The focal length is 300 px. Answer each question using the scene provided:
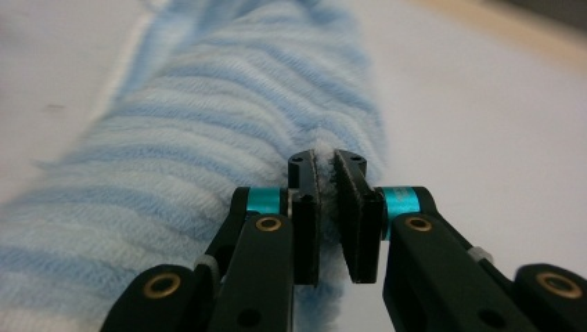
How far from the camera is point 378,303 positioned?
0.13 m

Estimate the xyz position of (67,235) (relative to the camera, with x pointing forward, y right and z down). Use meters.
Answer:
(0.124, -0.094, 0.029)

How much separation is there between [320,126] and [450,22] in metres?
0.14

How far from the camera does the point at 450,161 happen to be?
170mm

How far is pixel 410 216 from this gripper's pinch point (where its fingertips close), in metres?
0.04

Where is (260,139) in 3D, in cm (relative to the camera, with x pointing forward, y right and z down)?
(16.9, -1.8, -1.5)

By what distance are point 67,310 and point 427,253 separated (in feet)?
0.40

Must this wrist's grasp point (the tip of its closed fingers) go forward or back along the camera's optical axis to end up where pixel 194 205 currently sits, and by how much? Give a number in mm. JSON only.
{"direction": "forward", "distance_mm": 29}

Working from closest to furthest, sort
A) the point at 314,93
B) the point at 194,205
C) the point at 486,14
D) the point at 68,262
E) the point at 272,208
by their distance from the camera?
the point at 272,208 < the point at 68,262 < the point at 194,205 < the point at 314,93 < the point at 486,14

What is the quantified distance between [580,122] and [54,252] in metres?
0.28

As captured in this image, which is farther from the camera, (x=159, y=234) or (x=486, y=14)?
(x=486, y=14)

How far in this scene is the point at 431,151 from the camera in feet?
0.57

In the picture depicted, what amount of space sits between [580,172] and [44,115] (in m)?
0.32

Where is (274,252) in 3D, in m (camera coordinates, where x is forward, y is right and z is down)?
(0.062, -0.004, 0.018)

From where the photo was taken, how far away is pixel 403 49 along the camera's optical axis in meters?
0.21

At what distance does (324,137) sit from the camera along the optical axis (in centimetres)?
16.6

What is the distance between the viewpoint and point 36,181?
16.8 centimetres

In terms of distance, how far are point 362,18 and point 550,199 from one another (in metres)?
0.17

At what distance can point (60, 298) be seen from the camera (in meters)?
0.11

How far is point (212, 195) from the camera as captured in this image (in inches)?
5.73

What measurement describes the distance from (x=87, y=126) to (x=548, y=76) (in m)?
0.30

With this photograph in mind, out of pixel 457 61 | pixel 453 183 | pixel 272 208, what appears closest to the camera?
pixel 272 208

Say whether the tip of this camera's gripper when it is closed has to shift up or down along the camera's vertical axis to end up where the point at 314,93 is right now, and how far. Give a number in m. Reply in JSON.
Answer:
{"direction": "up", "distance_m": 0.051}

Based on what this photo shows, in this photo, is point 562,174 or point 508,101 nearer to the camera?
point 562,174

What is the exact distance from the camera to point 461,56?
20.8 cm

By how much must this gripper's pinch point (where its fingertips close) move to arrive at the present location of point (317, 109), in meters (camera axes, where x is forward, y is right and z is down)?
(0.066, 0.006, -0.040)

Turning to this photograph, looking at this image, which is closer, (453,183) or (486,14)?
(453,183)
